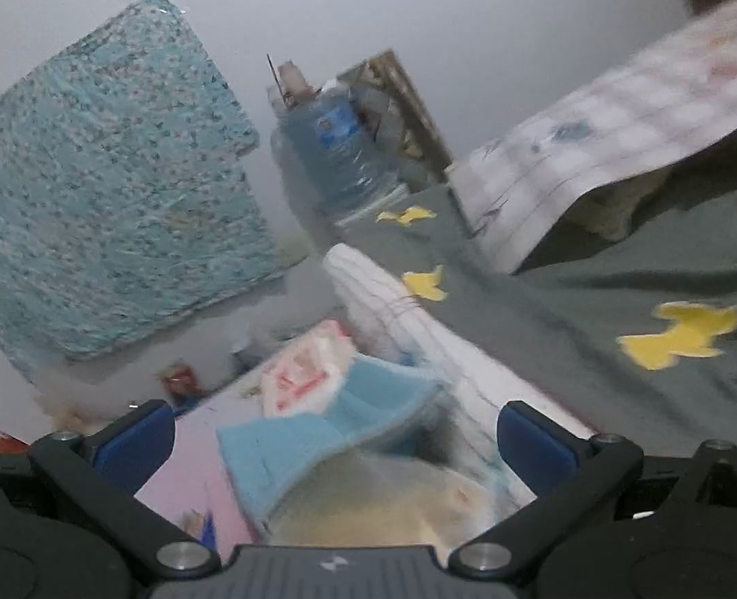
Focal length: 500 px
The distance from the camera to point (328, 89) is 177 centimeters.
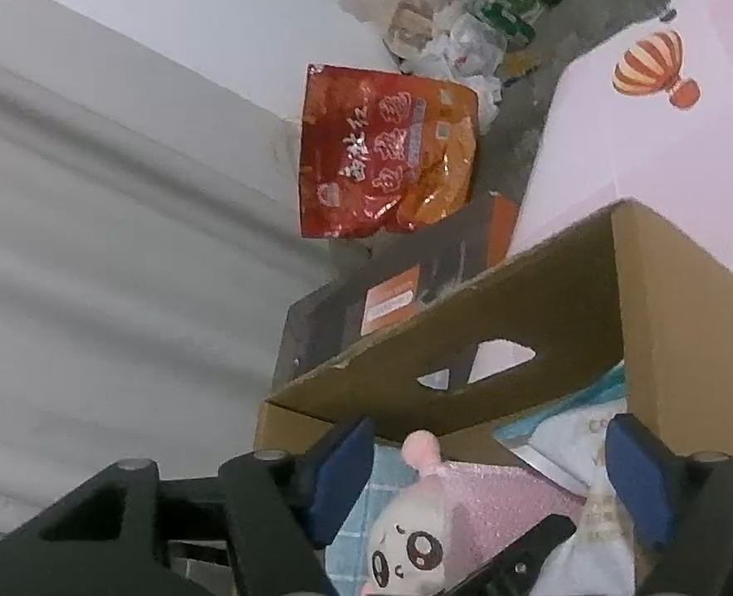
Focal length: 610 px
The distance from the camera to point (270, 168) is 163 centimeters.
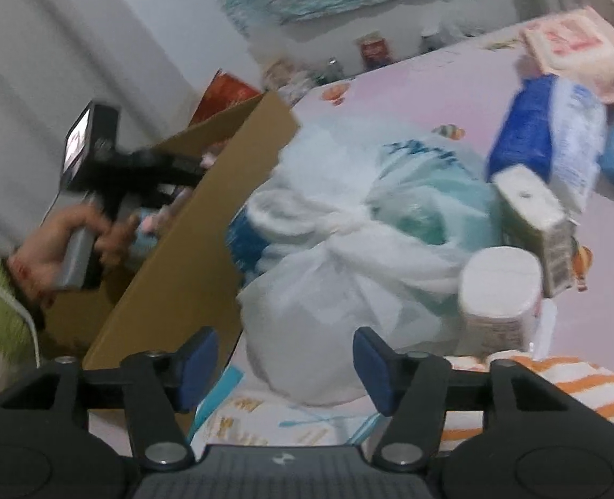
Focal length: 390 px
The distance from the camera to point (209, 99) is 166 centimeters.
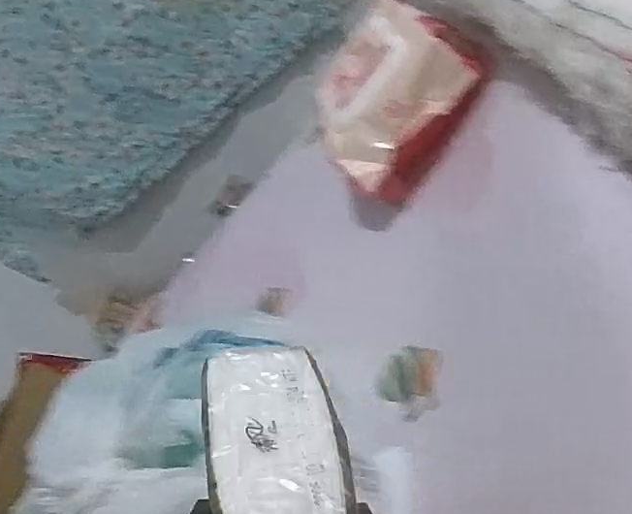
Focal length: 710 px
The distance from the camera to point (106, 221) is 215 centimeters.
